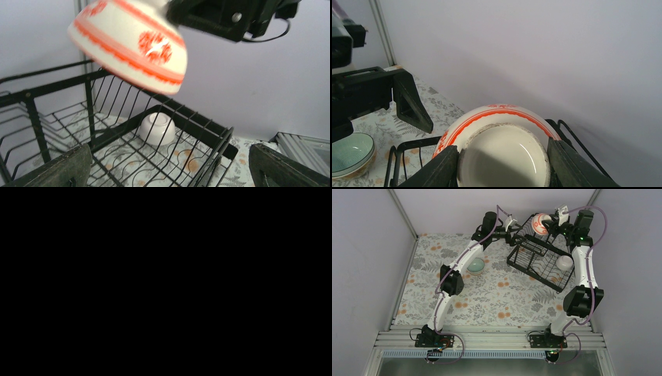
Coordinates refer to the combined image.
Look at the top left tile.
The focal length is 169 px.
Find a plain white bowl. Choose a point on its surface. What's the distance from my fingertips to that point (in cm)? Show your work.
Where the fingertips would meet: at (168, 153), depth ≈ 9.5 cm
Plain white bowl: at (156, 128), depth ≈ 46.8 cm
Forward = object depth − fingertip depth = 46.8 − 9.5 = 37.3 cm
Right of the fingertips ≈ -2.6 cm
Down from the fingertips ≈ 6.4 cm
Straight-line distance = √(forward² + right² + down²) = √(37.3² + (-2.6)² + 6.4²) = 37.9 cm
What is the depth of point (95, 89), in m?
0.618
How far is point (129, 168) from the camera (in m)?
0.430
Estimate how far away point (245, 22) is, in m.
0.149
